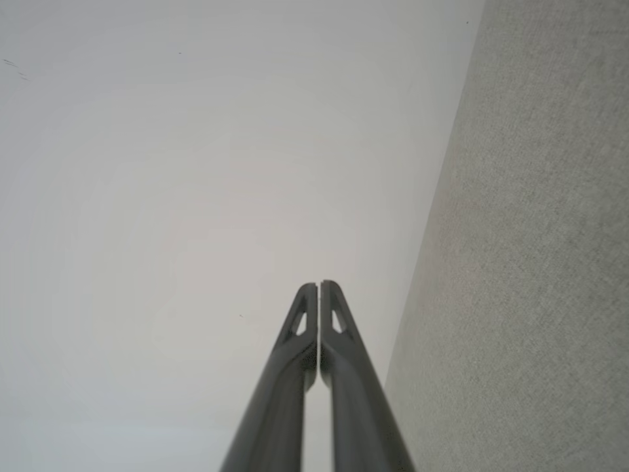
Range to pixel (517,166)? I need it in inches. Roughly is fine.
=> 9
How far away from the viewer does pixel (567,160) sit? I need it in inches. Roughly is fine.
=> 7
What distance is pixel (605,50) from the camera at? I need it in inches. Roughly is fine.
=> 6
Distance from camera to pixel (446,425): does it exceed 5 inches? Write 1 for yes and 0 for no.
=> 1
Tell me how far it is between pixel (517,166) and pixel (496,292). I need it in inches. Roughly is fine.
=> 4
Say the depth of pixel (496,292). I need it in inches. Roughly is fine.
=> 9
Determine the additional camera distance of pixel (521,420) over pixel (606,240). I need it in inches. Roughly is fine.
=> 2
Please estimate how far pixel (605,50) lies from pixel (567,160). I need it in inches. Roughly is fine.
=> 2
